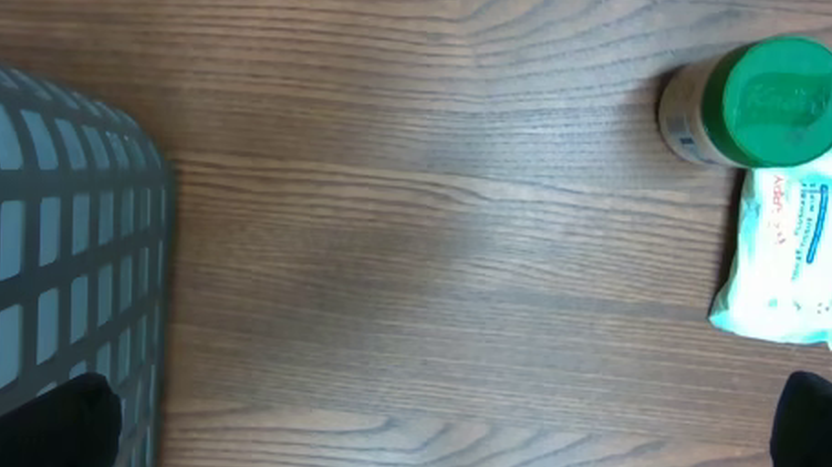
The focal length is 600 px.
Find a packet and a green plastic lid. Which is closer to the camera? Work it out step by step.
Packet: at (805, 203), depth ≈ 35.4 cm
Green plastic lid: at (778, 93), depth ≈ 29.3 cm
Comparison: 29.3 < 35.4
Closer to the camera: green plastic lid
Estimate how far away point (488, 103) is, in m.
0.377
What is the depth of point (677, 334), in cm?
38.9
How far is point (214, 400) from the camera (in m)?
0.392
